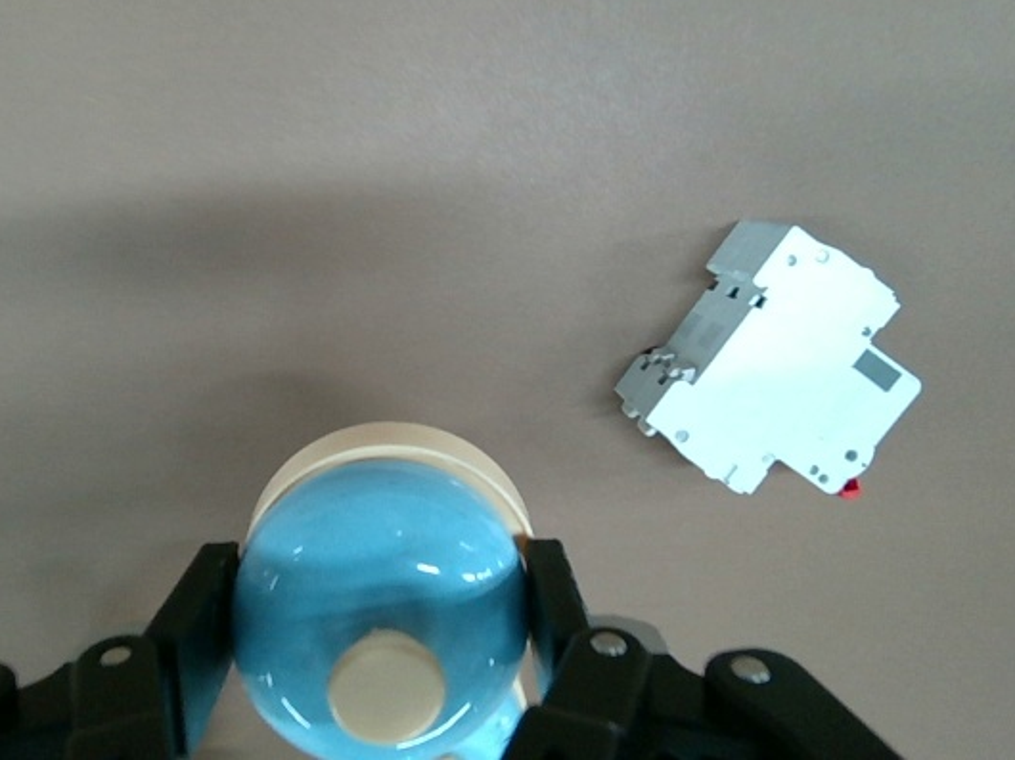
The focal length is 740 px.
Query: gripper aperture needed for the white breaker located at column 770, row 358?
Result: Roughly 6.8 cm.
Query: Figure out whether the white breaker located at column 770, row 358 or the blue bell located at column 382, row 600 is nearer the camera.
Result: The blue bell is closer.
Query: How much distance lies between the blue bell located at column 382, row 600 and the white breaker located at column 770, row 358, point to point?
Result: Best guess: 15.0 cm.
